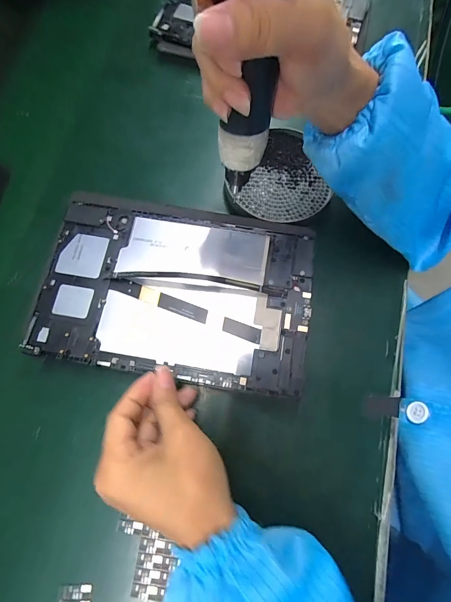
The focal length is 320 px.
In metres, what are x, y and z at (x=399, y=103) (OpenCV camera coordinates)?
(0.106, -0.120, 0.197)

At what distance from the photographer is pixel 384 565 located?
0.255 m

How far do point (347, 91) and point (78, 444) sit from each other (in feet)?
1.099

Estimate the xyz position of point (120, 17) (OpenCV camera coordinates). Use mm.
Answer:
(-135, -364, 414)

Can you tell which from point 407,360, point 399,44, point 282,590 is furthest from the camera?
point 407,360

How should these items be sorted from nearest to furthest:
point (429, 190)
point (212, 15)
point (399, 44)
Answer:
point (212, 15) → point (399, 44) → point (429, 190)

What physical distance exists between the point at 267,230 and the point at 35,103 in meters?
0.331

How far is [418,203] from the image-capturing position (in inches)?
10.59

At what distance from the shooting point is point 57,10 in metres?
0.434

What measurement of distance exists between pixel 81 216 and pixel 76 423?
19.2cm

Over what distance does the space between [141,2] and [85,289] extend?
1.347 feet

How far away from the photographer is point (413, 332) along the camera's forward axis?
35.4 centimetres

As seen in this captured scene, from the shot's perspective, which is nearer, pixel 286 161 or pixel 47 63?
pixel 286 161

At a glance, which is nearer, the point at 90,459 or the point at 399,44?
the point at 399,44

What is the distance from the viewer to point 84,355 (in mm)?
275

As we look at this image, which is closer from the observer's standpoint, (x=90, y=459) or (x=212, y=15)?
(x=212, y=15)

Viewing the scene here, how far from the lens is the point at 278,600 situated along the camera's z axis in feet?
0.550

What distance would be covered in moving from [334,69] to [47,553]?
0.392m

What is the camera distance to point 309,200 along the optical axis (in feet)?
1.116

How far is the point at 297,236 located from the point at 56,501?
0.312m

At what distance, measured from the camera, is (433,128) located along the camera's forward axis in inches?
9.77

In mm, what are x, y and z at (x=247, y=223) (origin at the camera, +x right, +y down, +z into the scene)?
(21, -76, 316)

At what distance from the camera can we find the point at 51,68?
40.5cm
